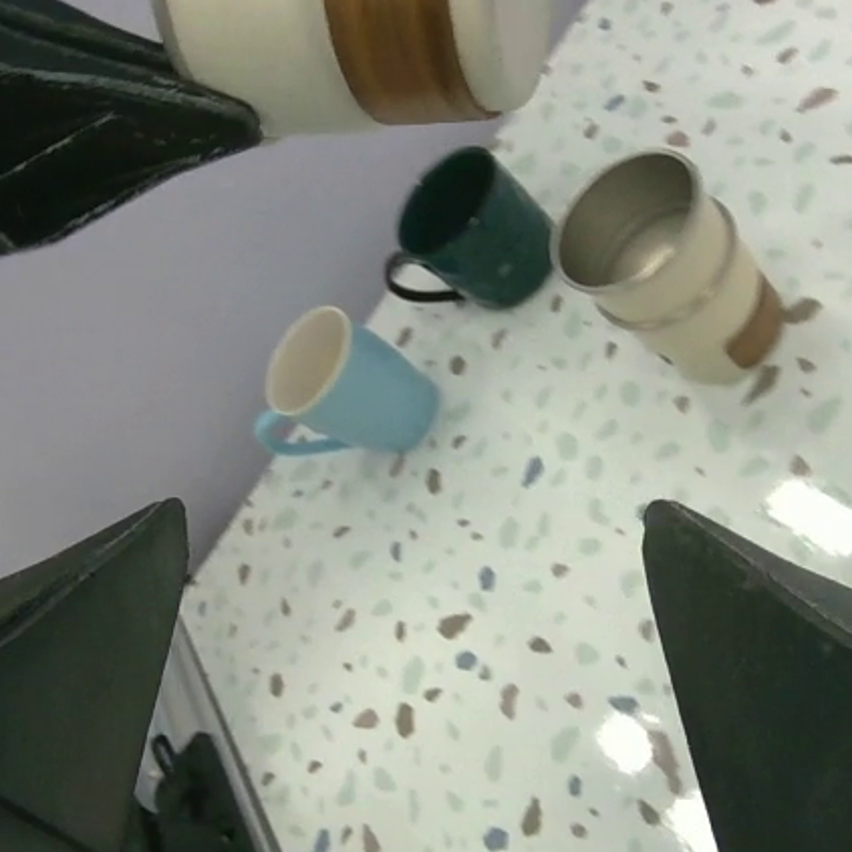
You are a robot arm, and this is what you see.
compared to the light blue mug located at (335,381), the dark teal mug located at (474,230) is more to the right in this shot.
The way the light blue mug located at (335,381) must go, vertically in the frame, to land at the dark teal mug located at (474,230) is up.
